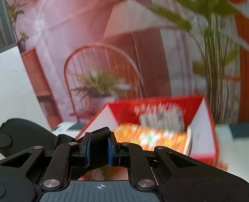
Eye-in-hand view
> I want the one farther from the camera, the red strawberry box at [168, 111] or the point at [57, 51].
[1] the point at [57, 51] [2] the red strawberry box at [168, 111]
[1] the point at [57, 51]
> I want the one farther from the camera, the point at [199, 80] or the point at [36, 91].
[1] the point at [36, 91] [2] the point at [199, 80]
[1] the point at [36, 91]
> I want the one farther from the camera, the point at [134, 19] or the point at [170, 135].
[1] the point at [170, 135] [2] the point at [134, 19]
[2] the point at [134, 19]
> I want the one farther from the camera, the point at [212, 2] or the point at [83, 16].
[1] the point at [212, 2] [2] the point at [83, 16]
[2] the point at [83, 16]
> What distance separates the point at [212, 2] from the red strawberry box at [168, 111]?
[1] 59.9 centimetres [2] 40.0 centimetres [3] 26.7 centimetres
[2] 40.0 centimetres
